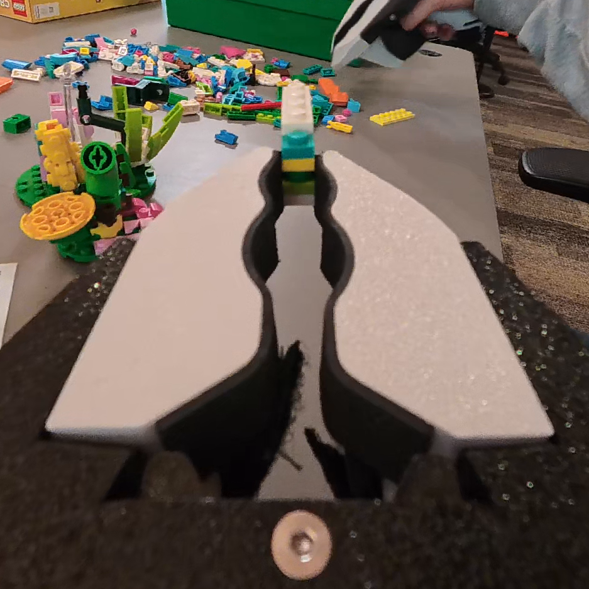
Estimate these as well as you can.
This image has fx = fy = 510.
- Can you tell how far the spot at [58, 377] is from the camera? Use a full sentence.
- From the lens, the spot at [58, 377] is about 73 mm away.
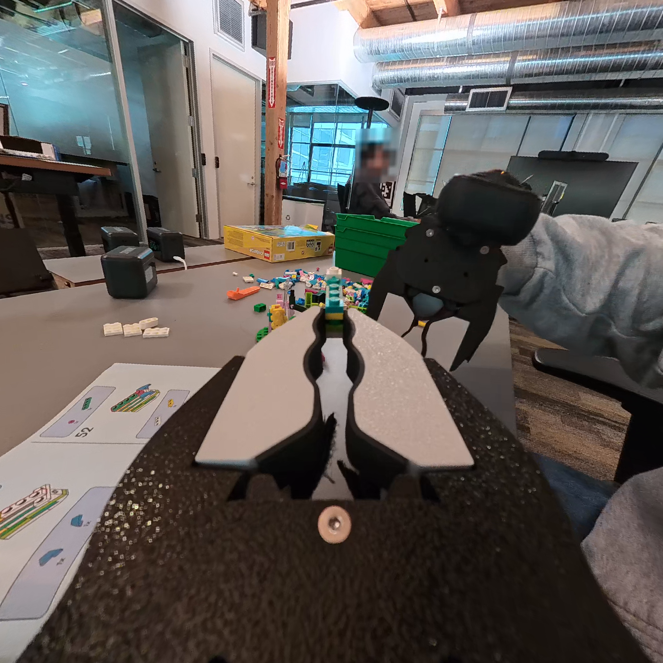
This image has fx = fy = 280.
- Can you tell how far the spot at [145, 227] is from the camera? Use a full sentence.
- From the lens, the spot at [145, 227] is about 3640 mm away.
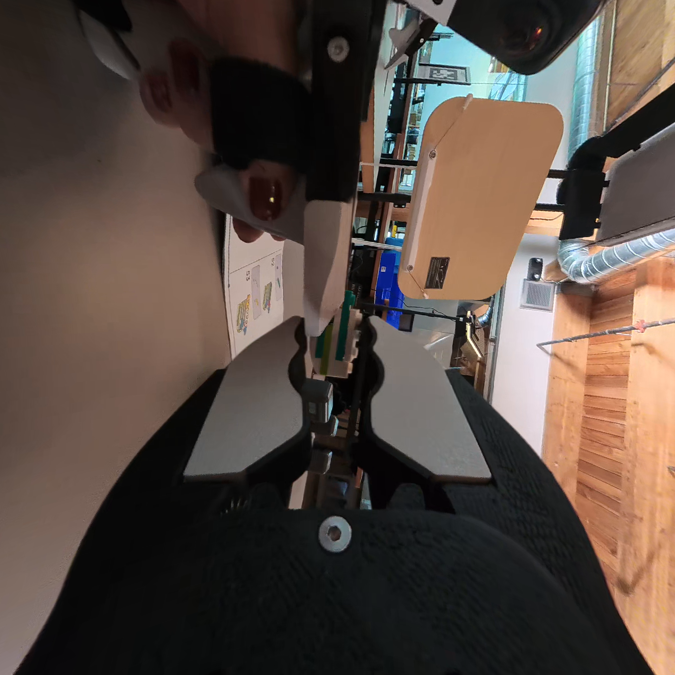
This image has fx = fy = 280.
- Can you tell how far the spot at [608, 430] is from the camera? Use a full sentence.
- From the lens, the spot at [608, 430] is about 3056 mm away.
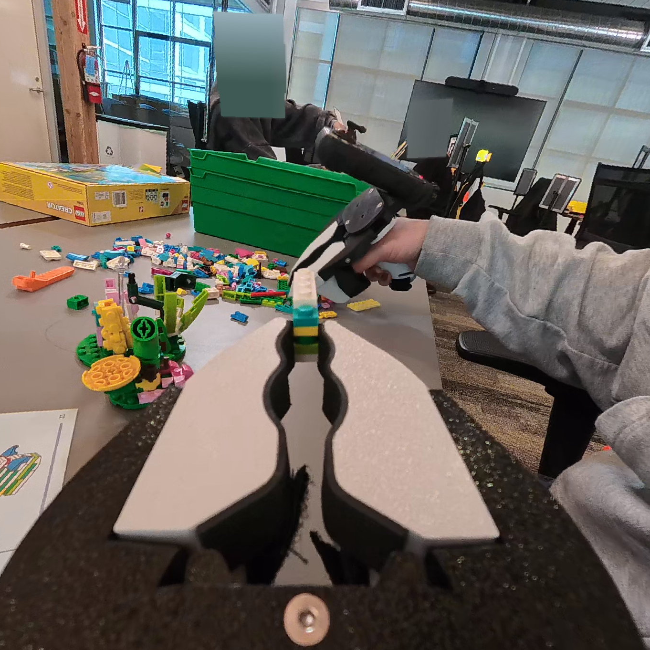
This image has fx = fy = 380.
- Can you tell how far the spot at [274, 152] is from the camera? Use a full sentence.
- From the lens, the spot at [274, 152] is about 1915 mm away.
